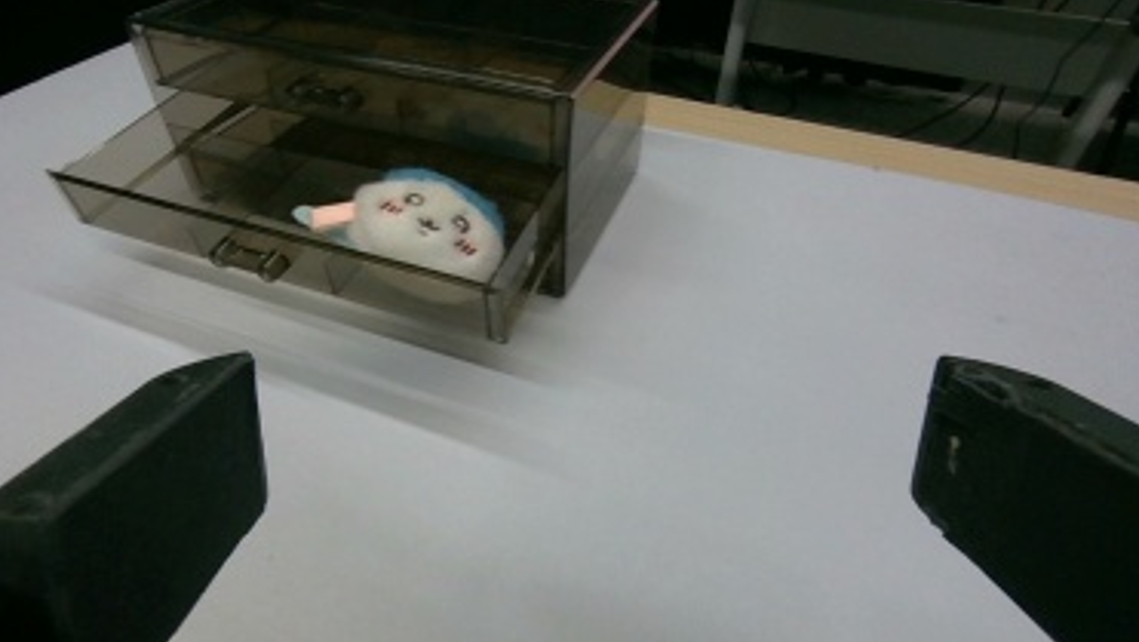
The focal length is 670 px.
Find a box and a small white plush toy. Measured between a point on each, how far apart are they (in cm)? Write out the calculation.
Box: at (339, 72), depth ≈ 29.2 cm
Small white plush toy: at (425, 222), depth ≈ 25.8 cm
Offset across the image ≈ 8.4 cm
Depth offset = 29.2 - 25.8 = 3.4 cm
Total distance = √(offset across the image² + depth offset²) = √(8.4² + 3.4²) = 9.1 cm
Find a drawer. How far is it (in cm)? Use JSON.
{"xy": [194, 185], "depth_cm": 35.4}
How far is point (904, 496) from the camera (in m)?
0.25
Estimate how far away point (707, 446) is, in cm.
26.4
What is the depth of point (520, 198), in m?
0.29
